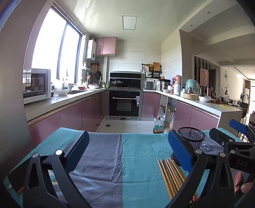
Prompt: Tell me how much more distant point [150, 164] is than point [176, 137]. Roughly is fine.
Response: By about 0.15 m.

Prompt: Tell me how much more distant point [108, 74] is than the chopsticks located at [170, 174]. Roughly is fine.
Response: By about 2.65 m.

Prompt: Tell me how much more distant point [119, 121] is than point [149, 150]. Roughly is fine.
Response: By about 2.12 m.

